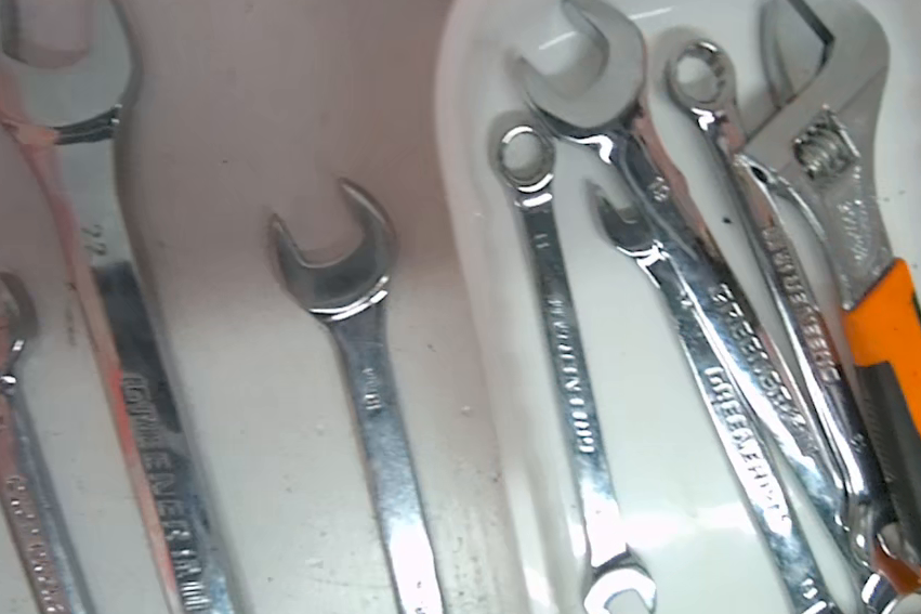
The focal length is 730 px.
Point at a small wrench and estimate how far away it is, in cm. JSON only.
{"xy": [525, 153], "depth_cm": 21.8}
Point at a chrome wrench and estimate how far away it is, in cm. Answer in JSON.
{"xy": [56, 107], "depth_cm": 19.7}
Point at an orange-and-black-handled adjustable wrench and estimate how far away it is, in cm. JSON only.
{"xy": [806, 153], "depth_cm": 22.0}
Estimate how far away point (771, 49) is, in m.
0.224
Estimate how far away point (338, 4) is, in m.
0.208
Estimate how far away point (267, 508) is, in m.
0.217
